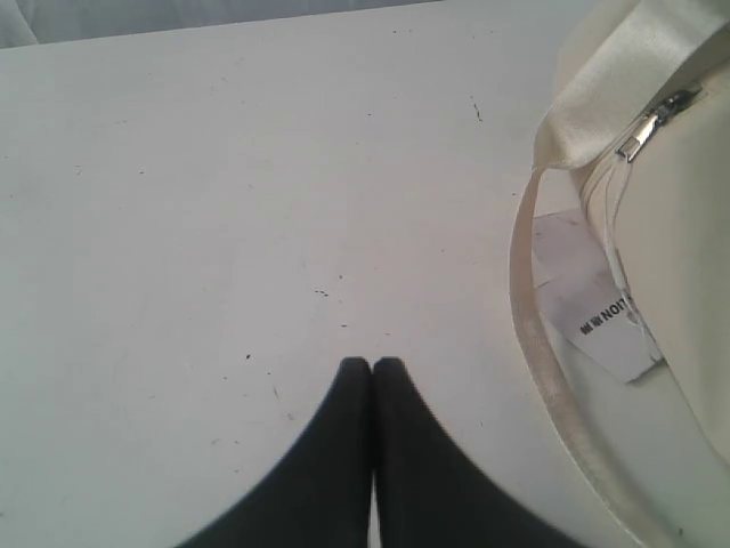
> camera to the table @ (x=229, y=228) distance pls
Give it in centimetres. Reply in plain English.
The table @ (x=229, y=228) is at a depth of 35.7 cm.
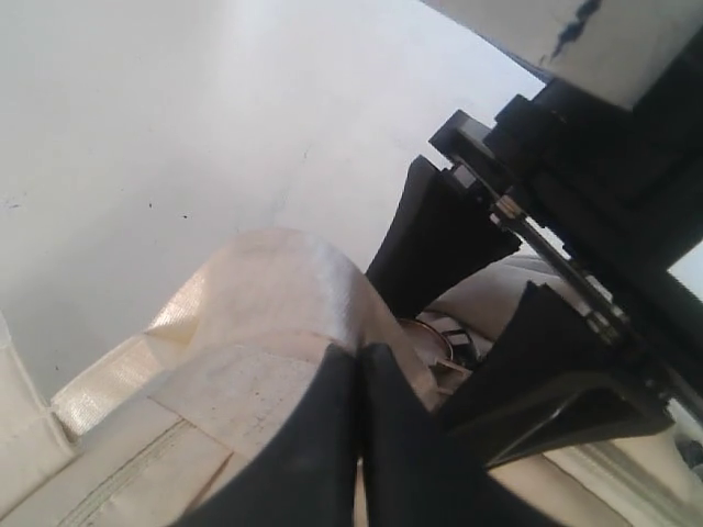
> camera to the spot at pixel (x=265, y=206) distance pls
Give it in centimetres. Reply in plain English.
The spot at pixel (x=265, y=206) is at a depth of 41.2 cm.
